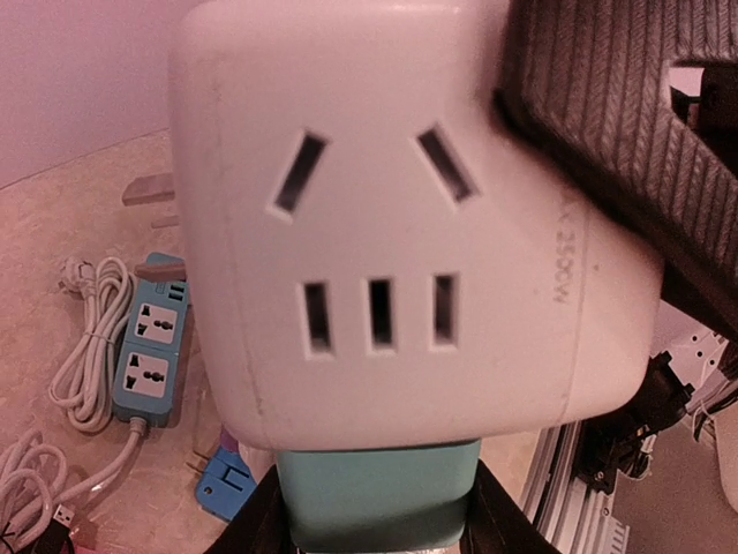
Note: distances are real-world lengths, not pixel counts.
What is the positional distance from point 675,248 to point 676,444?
2.332 ft

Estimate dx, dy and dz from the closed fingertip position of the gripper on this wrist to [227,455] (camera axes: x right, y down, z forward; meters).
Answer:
(-0.112, 0.087, 0.189)

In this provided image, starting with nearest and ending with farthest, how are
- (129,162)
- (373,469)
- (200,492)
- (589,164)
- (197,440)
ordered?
(589,164), (373,469), (200,492), (197,440), (129,162)

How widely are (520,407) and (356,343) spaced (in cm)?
2.7

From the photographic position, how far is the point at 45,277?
0.33 m

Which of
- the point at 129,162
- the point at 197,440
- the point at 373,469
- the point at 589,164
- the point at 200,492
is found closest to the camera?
the point at 589,164

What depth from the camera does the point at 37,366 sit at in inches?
10.53

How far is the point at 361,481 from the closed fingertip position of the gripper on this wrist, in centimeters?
2.5

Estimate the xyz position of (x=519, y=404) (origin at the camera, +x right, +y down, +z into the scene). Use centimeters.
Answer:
(2.2, 1.9, 5.6)

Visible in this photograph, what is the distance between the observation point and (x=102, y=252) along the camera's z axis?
1.238 ft

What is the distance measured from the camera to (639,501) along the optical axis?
0.40 m

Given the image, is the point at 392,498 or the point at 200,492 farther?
the point at 200,492

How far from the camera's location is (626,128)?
39mm

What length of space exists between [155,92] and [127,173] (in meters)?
0.14

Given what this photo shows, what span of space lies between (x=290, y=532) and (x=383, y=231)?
2.91 inches

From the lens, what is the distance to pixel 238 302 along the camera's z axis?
51 millimetres

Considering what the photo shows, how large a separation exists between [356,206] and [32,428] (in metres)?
0.35

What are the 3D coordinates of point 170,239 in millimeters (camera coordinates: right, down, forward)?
(-230, -44, 429)

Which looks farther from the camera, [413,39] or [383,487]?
[383,487]

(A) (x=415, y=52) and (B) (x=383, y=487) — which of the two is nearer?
(A) (x=415, y=52)

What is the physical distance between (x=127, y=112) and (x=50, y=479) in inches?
19.39

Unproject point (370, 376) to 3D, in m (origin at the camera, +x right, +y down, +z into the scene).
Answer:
(0.000, 0.013, 0.054)

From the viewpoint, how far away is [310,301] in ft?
0.17

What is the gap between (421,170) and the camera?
0.05 metres

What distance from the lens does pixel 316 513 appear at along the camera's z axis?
73 mm

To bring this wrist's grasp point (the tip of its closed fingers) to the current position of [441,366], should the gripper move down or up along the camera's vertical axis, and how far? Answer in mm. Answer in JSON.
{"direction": "up", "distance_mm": 39}

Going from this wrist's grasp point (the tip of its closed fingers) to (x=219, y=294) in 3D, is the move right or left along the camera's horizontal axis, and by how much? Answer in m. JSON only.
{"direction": "left", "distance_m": 0.021}
